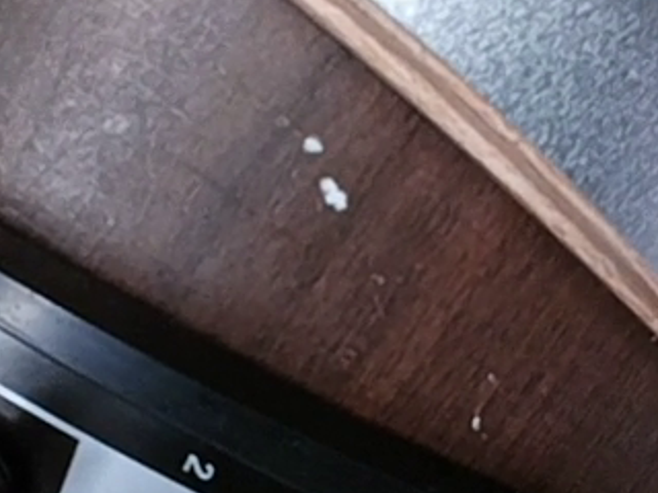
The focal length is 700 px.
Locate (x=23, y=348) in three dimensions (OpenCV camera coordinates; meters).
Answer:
(-0.039, 0.012, 0.082)

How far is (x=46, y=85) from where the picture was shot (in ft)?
0.306

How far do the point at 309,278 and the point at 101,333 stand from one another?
2.9 centimetres

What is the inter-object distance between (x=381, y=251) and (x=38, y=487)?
5.7 cm

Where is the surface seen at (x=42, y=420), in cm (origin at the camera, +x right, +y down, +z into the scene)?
(-3.7, 2.1, 8.3)

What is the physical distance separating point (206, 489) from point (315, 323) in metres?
0.027

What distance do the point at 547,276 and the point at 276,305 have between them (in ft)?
0.123

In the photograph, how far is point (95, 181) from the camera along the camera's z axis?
0.095m

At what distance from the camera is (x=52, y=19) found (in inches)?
3.62

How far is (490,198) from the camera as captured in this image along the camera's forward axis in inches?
3.63

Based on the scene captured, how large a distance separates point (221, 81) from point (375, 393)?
48mm

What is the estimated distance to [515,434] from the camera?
0.317 ft

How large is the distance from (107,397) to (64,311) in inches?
0.47

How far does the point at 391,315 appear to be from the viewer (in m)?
0.095

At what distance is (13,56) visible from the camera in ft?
0.305

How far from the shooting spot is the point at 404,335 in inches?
3.76

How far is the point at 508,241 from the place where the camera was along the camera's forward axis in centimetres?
9.3

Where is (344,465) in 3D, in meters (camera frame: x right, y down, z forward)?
(0.002, 0.027, 0.083)
